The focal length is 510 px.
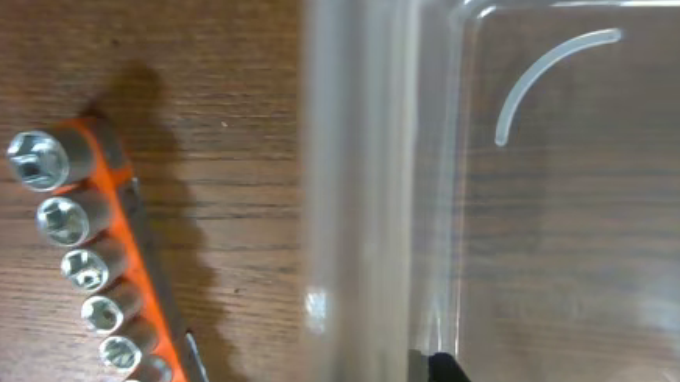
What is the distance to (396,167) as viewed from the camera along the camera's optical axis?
0.447 ft

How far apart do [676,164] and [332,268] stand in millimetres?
97

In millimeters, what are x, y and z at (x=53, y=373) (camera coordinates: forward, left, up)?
(182, 97, -62)

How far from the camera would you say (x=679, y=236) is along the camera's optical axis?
0.410ft

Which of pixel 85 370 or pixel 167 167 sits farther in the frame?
pixel 85 370

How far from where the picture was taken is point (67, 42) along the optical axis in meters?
0.149

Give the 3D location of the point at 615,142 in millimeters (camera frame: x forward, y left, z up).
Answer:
(123, -71, 12)

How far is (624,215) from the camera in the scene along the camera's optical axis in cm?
12.7

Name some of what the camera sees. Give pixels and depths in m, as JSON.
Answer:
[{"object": "orange socket rail", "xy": [117, 311], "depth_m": 0.144}, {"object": "wall", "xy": [367, 184], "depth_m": 0.139}]

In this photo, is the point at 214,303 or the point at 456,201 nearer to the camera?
the point at 456,201

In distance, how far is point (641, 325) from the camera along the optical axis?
0.437 feet

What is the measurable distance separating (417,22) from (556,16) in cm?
3.4

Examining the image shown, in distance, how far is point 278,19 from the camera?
0.441 feet

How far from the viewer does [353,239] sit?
144 mm

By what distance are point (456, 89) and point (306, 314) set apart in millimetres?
79

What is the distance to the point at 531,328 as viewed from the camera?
141 millimetres

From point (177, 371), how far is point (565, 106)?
0.134 m

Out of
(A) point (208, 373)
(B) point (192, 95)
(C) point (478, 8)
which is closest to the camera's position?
(C) point (478, 8)
